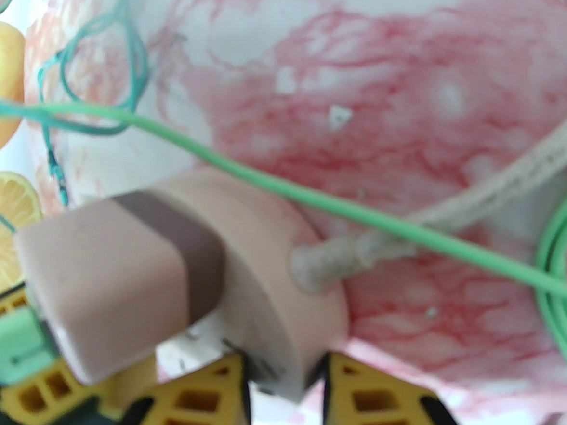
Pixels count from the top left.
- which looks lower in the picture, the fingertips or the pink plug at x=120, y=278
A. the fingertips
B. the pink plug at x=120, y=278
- A.
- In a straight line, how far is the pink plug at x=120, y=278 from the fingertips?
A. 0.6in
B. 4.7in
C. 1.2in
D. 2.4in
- D.
